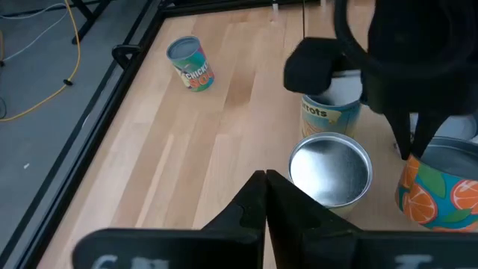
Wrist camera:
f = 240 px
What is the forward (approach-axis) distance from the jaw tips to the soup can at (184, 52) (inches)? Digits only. 14.7
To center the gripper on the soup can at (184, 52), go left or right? left
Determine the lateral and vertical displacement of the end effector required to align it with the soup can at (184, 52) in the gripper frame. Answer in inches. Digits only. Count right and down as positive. -4.5, -2.0
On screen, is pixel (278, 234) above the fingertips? no
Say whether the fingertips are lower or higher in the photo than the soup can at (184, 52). lower
